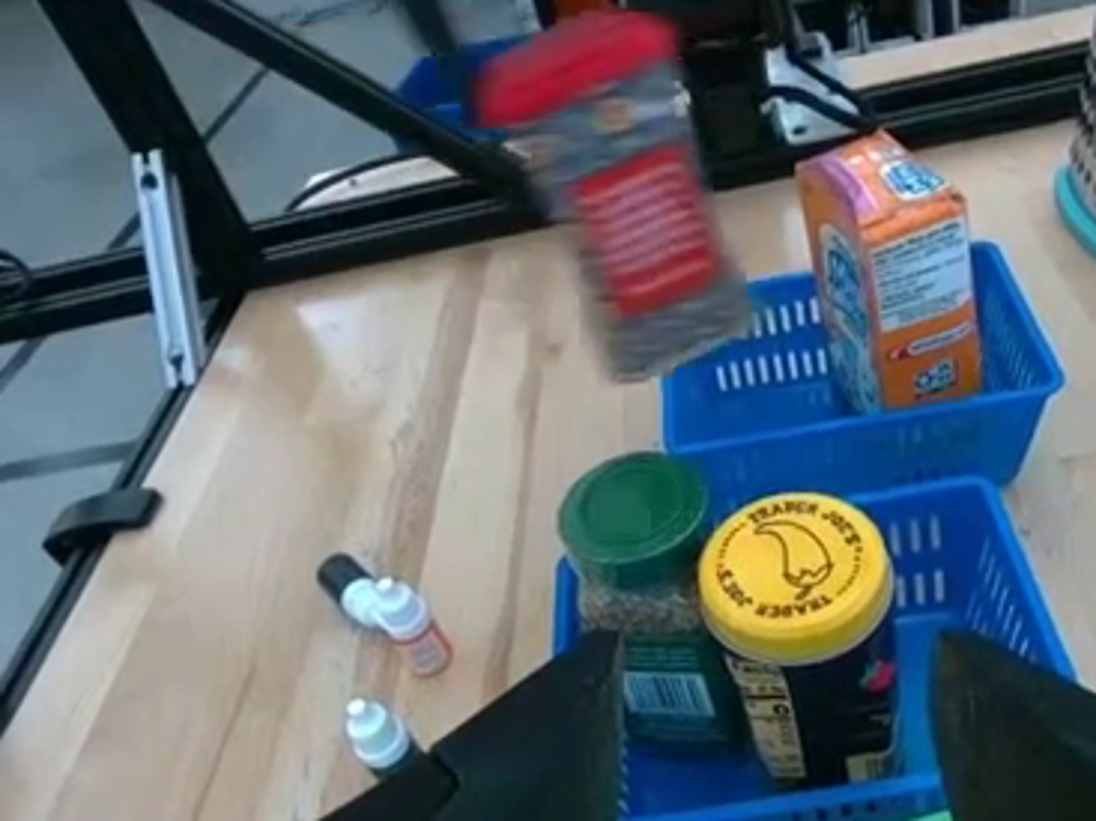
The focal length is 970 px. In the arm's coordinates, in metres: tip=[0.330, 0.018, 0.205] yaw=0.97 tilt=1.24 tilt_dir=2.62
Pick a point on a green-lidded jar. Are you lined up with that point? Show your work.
Green-lidded jar: pixel (634, 520)
Where the gripper would land if lowered straight down: below the picture
Offset right in the picture ≈ -0.044 m
Offset up in the picture ≈ 0.135 m
Picture right, in the arm's axes = (cos(yaw), sin(yaw)) = (cos(0.97), sin(0.97)) = (0.565, 0.825)
Picture up, in the arm's axes = (-sin(yaw), cos(yaw)) = (-0.825, 0.565)
Move = offset right × picture right + offset up × picture up = -0.044 × (0.565, 0.825) + 0.135 × (-0.825, 0.565) = (-0.136, 0.040) m
Target = tip + move = (0.330, 0.018) + (-0.136, 0.040) = (0.194, 0.058) m
Distance to move = √((-0.136)² + 0.040²) = 0.142 m
Lined up (within 0.02 m)? 0.142 ≥ 0.02, so no
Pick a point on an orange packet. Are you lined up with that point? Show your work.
Orange packet: pixel (894, 261)
Where the gripper would land if lowered straight down: below the picture
Offset right in the picture ≈ 0.047 m
Offset up in the picture ≈ 0.244 m
Picture right, in the arm's axes = (cos(yaw), sin(yaw)) = (cos(0.97), sin(0.97)) = (0.565, 0.825)
Picture up, in the arm's axes = (-sin(yaw), cos(yaw)) = (-0.825, 0.565)
Move = offset right × picture right + offset up × picture up = 0.047 × (0.565, 0.825) + 0.244 × (-0.825, 0.565) = (-0.175, 0.177) m
Target = tip + move = (0.330, 0.018) + (-0.175, 0.177) = (0.155, 0.195) m
Distance to move = √((-0.175)² + 0.177²) = 0.249 m
Lined up (within 0.02 m)? 0.249 ≥ 0.02, so no
